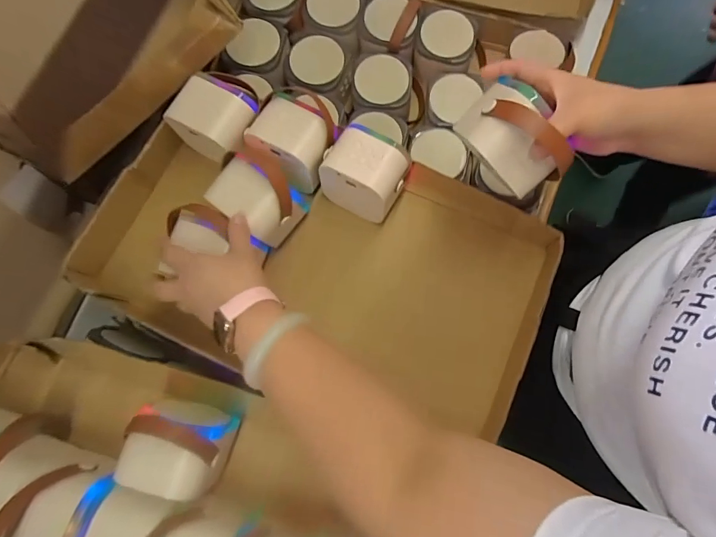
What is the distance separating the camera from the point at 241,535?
0.419m

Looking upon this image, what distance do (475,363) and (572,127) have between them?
11.00 inches

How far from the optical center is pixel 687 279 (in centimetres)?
22.4

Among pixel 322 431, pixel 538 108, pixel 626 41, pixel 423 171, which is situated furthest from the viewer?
pixel 626 41

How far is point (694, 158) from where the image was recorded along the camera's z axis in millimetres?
332

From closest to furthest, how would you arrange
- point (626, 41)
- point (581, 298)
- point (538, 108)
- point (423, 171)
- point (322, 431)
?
point (322, 431) < point (538, 108) < point (581, 298) < point (423, 171) < point (626, 41)

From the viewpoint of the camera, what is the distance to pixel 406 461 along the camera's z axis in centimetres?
28.2

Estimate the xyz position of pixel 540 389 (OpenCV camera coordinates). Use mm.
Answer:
(264, 175, 552)

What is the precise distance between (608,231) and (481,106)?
98.6cm

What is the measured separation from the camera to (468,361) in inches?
18.60

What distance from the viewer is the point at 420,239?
20.62 inches

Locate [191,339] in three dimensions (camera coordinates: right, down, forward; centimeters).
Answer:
(-21.2, 9.2, 55.2)

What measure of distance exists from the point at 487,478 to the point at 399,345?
233mm

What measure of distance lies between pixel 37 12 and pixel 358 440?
70.2 cm

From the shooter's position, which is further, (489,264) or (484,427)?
(489,264)

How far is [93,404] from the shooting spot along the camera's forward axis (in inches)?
20.00

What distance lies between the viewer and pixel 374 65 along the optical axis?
578mm

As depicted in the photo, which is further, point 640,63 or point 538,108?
point 640,63

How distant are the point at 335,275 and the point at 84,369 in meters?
0.313

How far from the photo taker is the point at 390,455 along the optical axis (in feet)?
0.939

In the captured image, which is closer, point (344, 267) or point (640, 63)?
point (344, 267)

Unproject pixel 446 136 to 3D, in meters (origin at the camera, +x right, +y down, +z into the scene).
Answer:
(0.129, -0.188, 0.562)
